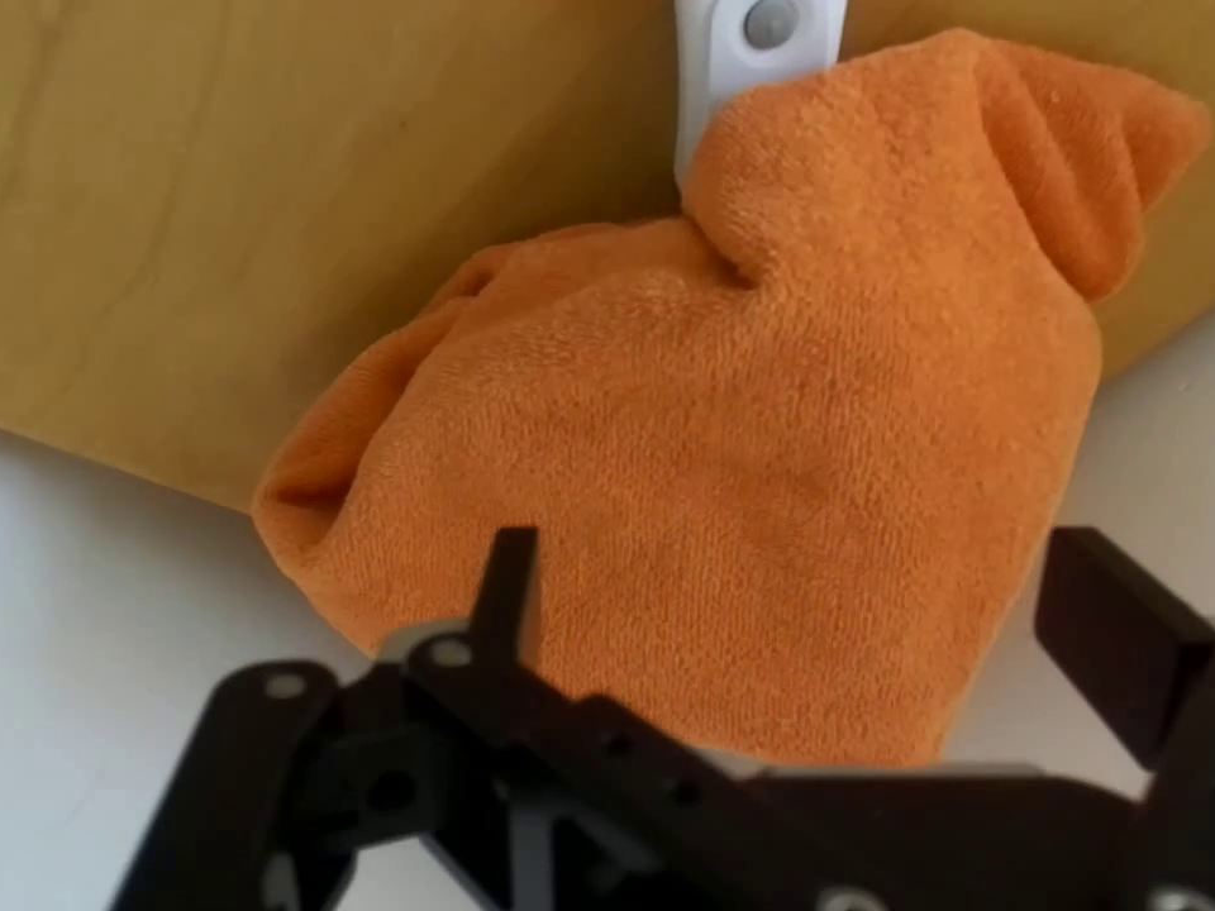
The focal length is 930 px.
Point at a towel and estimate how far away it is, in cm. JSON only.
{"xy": [756, 387], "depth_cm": 22.5}
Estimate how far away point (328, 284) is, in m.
0.337
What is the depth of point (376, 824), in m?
0.115
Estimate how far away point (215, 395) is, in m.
0.366
